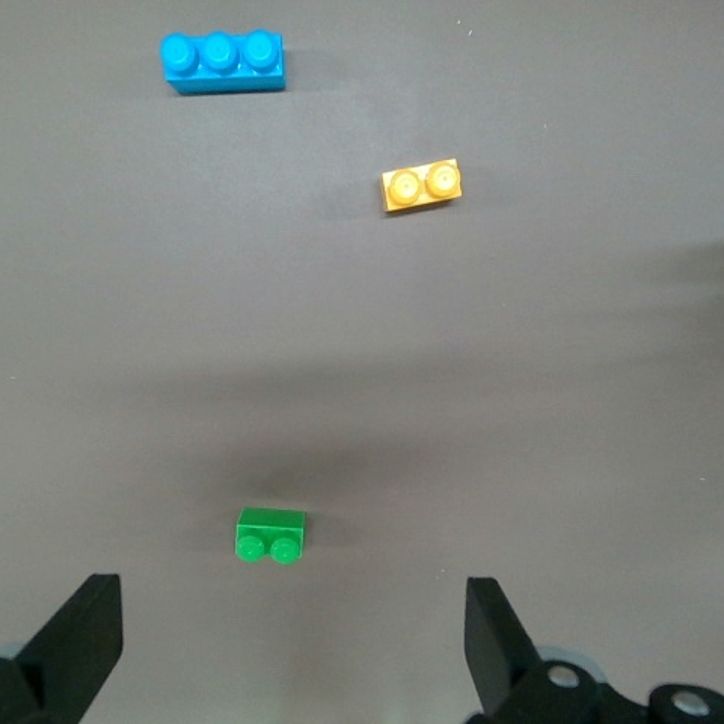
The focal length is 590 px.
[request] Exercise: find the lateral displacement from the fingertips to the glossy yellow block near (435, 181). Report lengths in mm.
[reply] right: 93 mm
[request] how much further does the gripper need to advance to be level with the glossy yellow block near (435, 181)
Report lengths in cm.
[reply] approximately 33 cm
